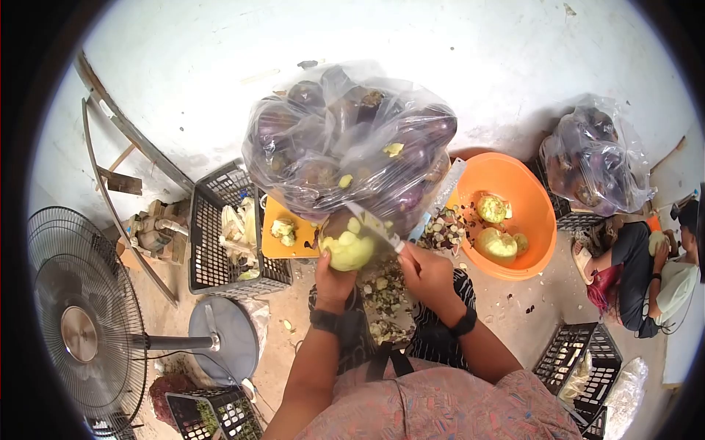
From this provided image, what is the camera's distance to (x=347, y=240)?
36.9 cm

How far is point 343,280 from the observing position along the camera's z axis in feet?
1.384

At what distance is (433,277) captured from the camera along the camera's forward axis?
1.059ft

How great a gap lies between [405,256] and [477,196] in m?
0.746

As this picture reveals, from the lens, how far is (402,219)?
20.94 inches

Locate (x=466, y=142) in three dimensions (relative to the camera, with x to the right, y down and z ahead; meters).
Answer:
(0.403, -0.390, 0.855)

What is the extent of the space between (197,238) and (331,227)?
65.5 cm

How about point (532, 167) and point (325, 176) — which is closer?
point (325, 176)

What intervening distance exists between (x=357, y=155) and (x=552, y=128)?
3.096 feet

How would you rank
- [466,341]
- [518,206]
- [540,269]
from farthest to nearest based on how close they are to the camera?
[518,206] > [540,269] > [466,341]

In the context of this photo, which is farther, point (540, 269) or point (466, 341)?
point (540, 269)

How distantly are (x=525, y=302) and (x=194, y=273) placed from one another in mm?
1305

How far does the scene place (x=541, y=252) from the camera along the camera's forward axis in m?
0.756

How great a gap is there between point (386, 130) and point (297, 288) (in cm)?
70.2

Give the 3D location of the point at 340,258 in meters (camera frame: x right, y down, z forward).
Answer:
(-0.054, 0.043, 0.377)

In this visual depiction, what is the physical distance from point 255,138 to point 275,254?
350 millimetres

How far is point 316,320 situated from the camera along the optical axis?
373mm

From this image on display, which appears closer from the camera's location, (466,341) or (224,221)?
(466,341)

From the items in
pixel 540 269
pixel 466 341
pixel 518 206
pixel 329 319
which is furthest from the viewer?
pixel 518 206

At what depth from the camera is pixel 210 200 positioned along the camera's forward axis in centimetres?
80.5

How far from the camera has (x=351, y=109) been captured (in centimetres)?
46.1

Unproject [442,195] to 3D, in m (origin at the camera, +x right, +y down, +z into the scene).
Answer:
(0.200, -0.107, 0.621)

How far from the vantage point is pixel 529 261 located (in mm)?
744
